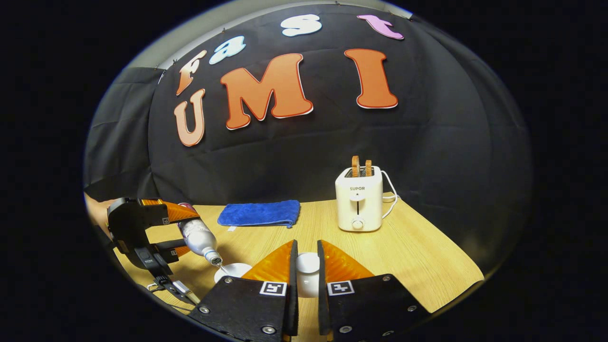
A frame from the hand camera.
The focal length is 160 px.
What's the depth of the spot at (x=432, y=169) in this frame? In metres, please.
0.441 metres.
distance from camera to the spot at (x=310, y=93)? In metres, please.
0.445 metres.
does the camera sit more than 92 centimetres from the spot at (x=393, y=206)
Nope.
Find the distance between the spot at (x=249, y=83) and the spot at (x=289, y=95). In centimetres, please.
17.8 centimetres.
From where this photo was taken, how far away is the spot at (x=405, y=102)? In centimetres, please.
38.3 centimetres.
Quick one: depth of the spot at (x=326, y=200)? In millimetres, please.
602 millimetres.
